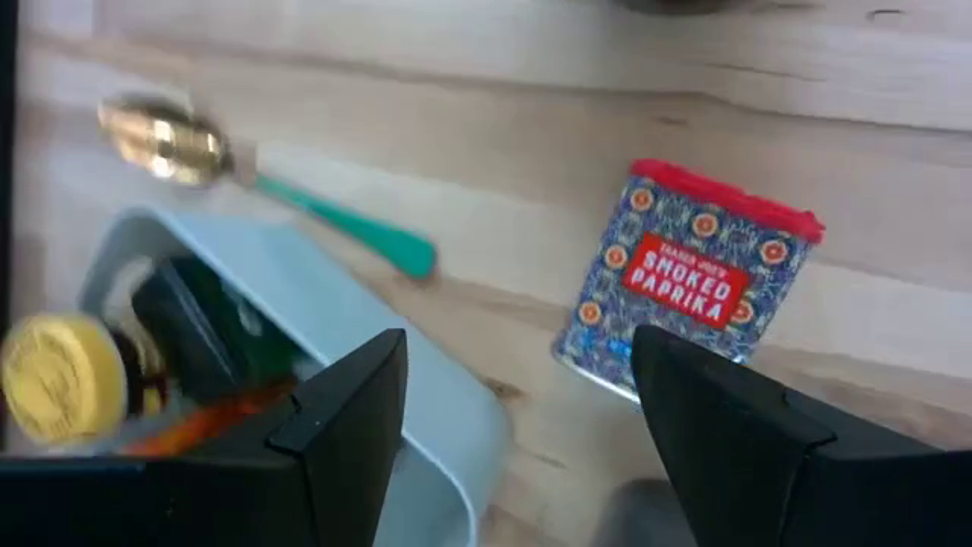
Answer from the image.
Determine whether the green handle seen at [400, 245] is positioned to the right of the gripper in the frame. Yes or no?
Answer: No.
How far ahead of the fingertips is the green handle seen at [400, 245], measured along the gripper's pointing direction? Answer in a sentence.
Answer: The forward offset of the green handle seen at [400, 245] from the gripper's fingertips along the gripper's pointing direction is 14.2 centimetres.
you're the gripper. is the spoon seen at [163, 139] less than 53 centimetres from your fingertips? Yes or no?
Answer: Yes.
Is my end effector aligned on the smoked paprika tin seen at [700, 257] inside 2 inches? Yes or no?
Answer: No.
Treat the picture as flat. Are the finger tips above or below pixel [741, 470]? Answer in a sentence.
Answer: In the picture, the finger tips are above pixel [741, 470].
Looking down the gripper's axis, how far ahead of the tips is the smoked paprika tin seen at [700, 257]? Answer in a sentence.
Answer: The smoked paprika tin seen at [700, 257] lies ahead of the gripper tips, along the gripper axis, by 6.3 centimetres.
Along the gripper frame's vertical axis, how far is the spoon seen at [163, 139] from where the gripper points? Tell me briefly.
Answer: It's 3.0 centimetres up.
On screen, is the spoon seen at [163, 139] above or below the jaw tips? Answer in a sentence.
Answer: In the picture, the spoon seen at [163, 139] is above the jaw tips.
